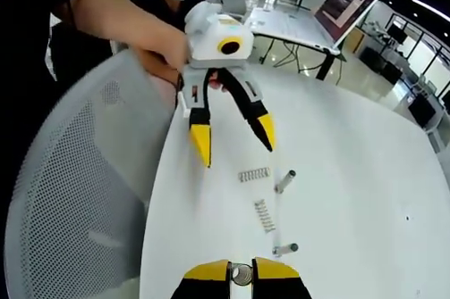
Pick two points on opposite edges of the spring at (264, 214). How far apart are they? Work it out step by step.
True span ≈ 5.2 cm
Endpoints: (258, 201), (271, 231)
Apparent span = √((271 − 258)² + (231 − 201)²) = 33 px
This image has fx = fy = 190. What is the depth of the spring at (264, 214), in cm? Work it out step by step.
Depth = focal length × true span ÷ apparent span = 190 × 5.2 ÷ 33 = 29.9 cm
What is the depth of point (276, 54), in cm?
197.9
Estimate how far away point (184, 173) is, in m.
0.30
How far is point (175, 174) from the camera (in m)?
0.30
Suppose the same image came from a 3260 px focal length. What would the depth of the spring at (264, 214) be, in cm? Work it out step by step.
Depth = focal length × true span ÷ apparent span = 3260 × 5.2 ÷ 33 = 513.7 cm
